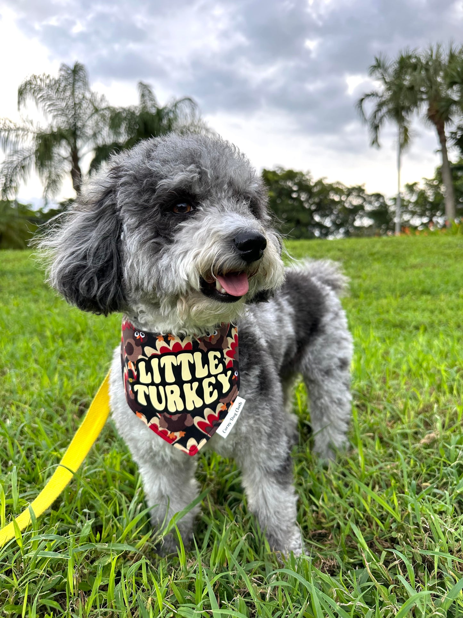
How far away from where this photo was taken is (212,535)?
212 cm

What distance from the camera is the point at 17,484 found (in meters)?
2.23

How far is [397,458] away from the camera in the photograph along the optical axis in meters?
2.51

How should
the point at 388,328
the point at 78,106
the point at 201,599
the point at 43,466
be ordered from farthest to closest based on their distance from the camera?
the point at 78,106 > the point at 388,328 > the point at 43,466 > the point at 201,599

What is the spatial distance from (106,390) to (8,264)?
30.8 feet

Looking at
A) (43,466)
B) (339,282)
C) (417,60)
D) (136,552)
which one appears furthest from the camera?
(417,60)

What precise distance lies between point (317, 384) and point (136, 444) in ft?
4.54

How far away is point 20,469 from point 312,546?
166cm

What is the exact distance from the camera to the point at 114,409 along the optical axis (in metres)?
2.15

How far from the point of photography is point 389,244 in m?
12.3

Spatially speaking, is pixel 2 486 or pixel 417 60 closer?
pixel 2 486

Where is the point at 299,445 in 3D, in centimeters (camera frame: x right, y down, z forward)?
(50, 100, 301)

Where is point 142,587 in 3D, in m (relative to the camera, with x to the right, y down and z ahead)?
(-0.36, 1.13, 1.67)

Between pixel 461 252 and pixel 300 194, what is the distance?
30800mm

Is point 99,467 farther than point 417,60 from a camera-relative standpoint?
No

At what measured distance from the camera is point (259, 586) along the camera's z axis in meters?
1.73

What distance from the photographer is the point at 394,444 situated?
258 centimetres

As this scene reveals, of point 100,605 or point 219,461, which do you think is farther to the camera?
point 219,461

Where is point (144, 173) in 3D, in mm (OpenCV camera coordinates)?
(-369, -573, 1752)

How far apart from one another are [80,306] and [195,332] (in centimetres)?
54

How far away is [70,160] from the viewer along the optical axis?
42.4 feet

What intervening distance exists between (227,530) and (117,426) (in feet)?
2.43

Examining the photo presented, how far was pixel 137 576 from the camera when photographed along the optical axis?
5.83ft
